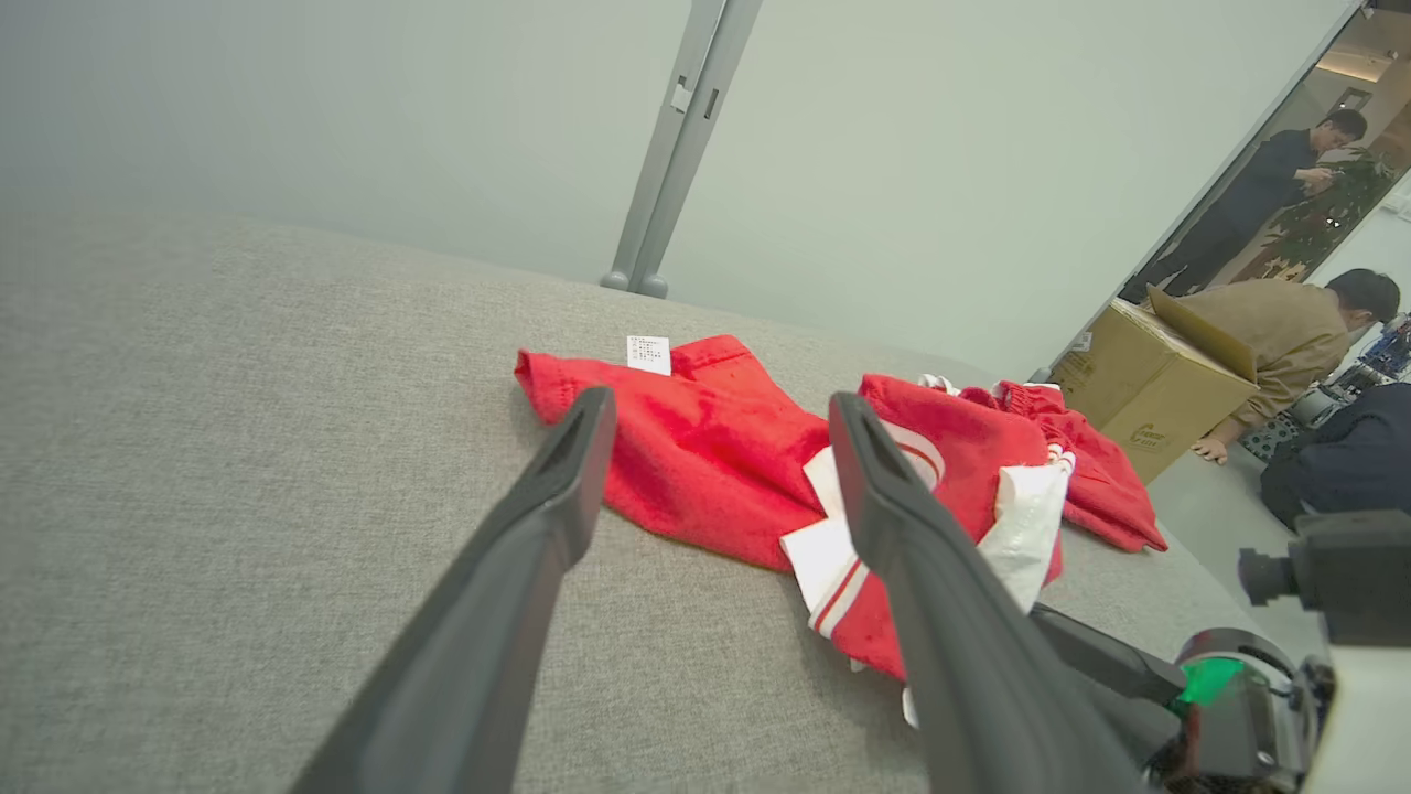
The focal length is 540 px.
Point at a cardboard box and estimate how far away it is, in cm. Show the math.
Position in the image: (1159, 382)
Opposite edges: (1099, 317), (1209, 429)
Size in pixels = sqrt((1209 - 1099)^2 + (429 - 317)^2) = 157 px
Real size ≈ 34.9 cm
Distance from the camera = focal length * real size / size in pixels = 540 * 34.9 / 157 = 120.0 cm
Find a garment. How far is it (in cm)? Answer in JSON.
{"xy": [1271, 312], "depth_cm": 181.0}
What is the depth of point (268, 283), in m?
0.277
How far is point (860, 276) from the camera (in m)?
0.929
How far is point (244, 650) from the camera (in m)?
0.157
